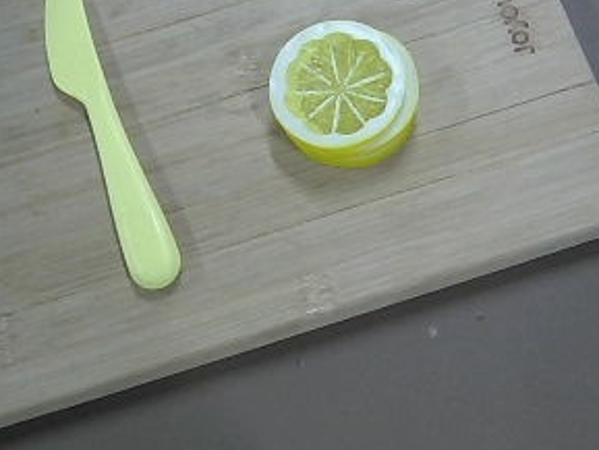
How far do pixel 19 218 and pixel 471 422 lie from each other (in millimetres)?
211

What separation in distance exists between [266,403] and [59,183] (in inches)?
5.22

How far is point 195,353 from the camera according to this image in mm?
393

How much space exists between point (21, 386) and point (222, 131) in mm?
138

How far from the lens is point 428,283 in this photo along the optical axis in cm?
39.7

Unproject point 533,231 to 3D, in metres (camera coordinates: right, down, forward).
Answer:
(0.098, 0.003, 0.397)

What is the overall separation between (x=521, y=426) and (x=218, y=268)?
0.141m

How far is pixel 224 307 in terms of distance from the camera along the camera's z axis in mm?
398

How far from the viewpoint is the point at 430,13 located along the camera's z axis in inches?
17.16

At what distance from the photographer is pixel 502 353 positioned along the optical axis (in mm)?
395

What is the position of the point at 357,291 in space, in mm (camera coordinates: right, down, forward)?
(24, 28, 395)

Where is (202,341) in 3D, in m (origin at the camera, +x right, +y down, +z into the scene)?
(-0.040, 0.048, 0.394)

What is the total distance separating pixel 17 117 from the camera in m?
0.438

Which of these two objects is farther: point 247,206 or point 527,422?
point 247,206

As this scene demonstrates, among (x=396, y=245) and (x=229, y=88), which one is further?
(x=229, y=88)

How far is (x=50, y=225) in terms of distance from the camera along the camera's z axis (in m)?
0.418

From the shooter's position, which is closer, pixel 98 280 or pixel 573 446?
pixel 573 446

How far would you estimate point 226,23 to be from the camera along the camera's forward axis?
44.4 cm

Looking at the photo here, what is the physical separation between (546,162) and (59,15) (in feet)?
0.757

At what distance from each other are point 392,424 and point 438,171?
4.28 inches

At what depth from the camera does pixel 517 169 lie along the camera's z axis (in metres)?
0.406
